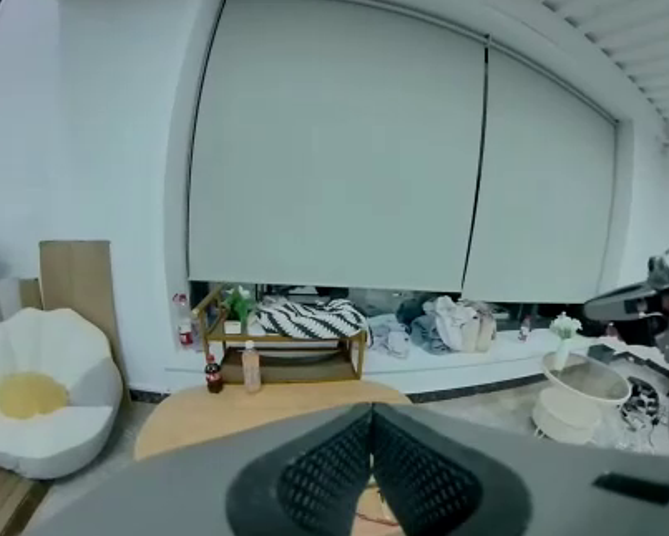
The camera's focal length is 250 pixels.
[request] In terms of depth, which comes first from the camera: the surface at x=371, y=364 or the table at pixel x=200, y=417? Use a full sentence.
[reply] Of the surface at x=371, y=364 and the table at pixel x=200, y=417, the one in front from the camera's view is the table at pixel x=200, y=417.
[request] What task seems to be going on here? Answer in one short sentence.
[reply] The task isn't clear, but the gripper is over a wooden table with two bottles on it.
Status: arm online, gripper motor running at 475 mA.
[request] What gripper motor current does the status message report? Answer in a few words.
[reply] 475 mA
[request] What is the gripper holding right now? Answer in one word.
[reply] Nothing
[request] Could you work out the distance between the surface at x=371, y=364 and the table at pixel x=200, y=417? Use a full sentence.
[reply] The actual distance between the surface at x=371, y=364 and the table at pixel x=200, y=417 is close to 0.96 m.
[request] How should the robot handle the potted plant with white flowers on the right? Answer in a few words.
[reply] Gently, by the pot, kept upright
